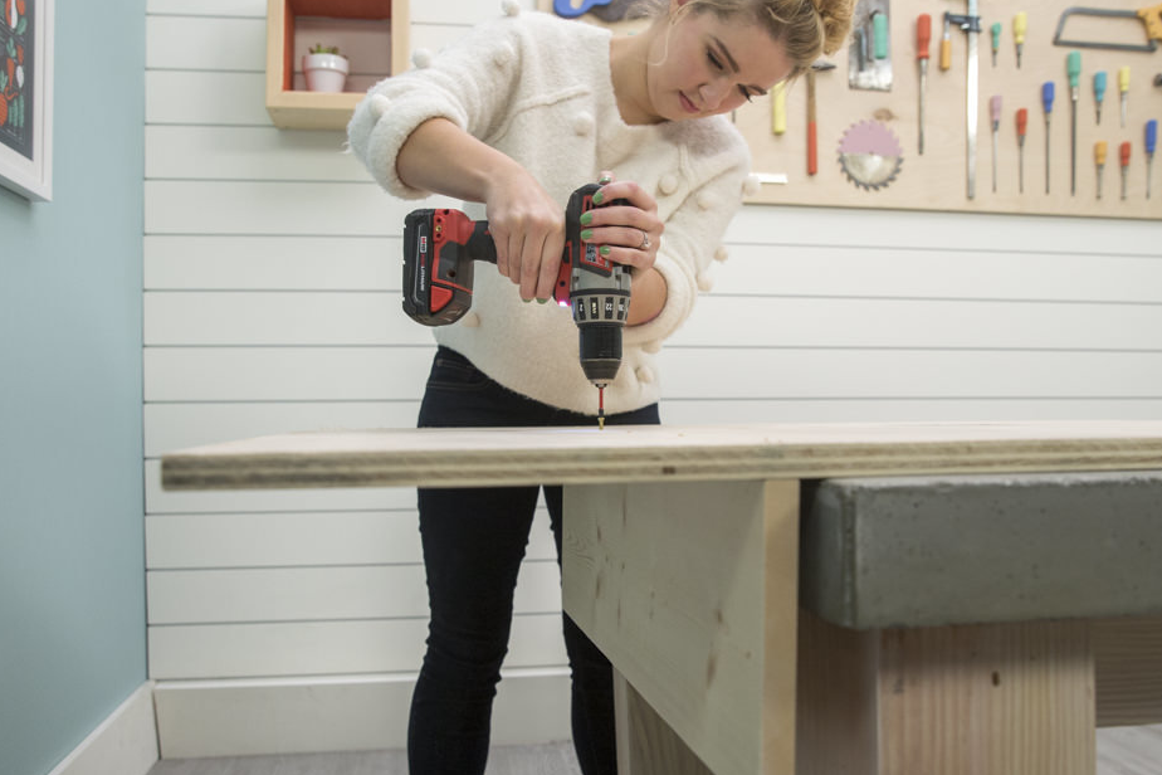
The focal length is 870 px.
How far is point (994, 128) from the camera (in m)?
2.148
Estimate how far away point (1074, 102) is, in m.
2.168
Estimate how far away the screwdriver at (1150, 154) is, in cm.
220.1
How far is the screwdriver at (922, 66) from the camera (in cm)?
211.3
